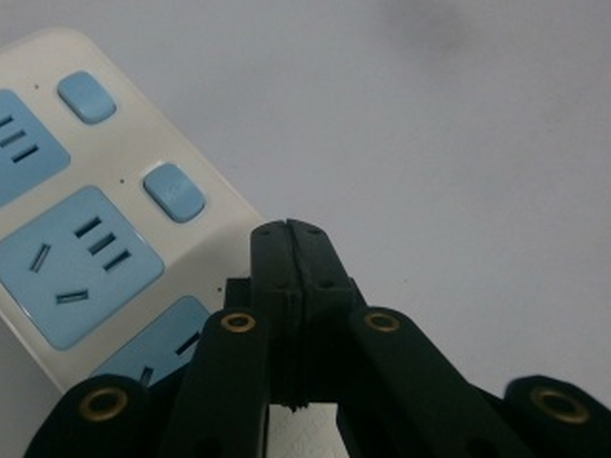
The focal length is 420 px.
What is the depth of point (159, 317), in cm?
10.7
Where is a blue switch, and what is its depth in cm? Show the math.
Location: (172, 193)
Edge pixels: (153, 168), (195, 215)
Size in pixels = sqrt((195 - 153)^2 + (215 - 168)^2) = 63 px
True size: about 1.9 cm
Depth = focal length * true size / size in pixels = 420 * 1.9 / 63 = 12.7 cm
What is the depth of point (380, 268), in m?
0.159
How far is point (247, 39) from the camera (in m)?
0.190
